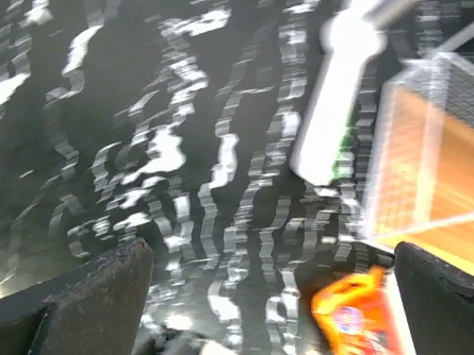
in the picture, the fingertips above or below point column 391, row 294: Above.
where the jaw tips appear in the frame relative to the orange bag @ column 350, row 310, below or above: Above.
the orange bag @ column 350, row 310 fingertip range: 251 millimetres.
